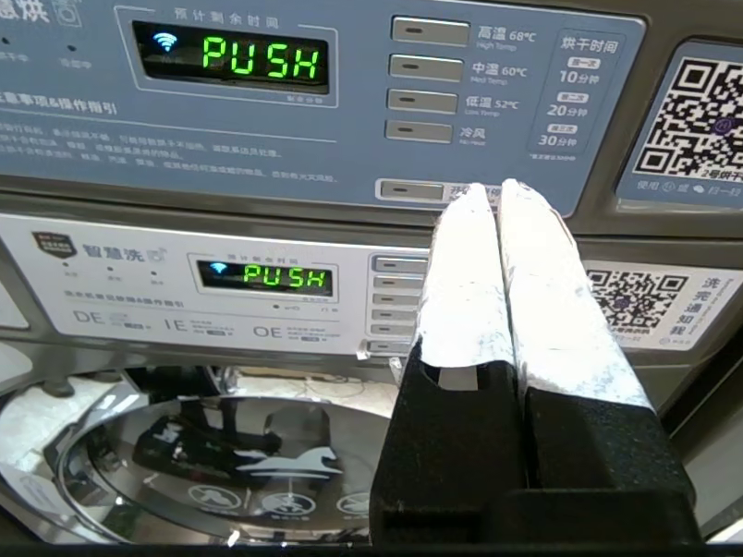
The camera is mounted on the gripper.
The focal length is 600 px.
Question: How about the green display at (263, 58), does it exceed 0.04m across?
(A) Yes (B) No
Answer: B

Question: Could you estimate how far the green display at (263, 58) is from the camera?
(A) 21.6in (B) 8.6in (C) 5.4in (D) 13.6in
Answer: B

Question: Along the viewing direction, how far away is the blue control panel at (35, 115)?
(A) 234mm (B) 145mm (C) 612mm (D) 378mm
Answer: A

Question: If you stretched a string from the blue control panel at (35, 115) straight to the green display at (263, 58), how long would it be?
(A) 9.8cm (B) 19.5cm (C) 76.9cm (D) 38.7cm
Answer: A

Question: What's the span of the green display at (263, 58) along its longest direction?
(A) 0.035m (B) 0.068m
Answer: B

